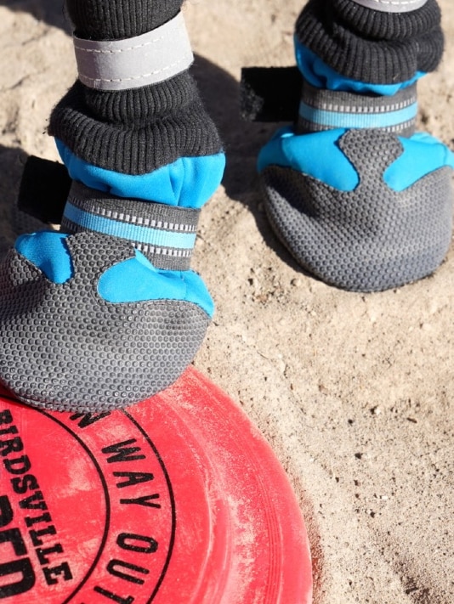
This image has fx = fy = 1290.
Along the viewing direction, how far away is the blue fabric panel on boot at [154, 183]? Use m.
I'd say 0.481 m.
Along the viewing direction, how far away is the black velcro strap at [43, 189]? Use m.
I'd say 0.547 m.
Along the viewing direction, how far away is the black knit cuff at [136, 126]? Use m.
I'd say 0.478 m.
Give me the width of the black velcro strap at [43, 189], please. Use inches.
1.0 in wide.
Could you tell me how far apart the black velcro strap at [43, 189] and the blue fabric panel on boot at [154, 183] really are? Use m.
That's roughly 0.083 m.
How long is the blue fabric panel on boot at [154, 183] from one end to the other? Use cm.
About 5.6 cm, I think.
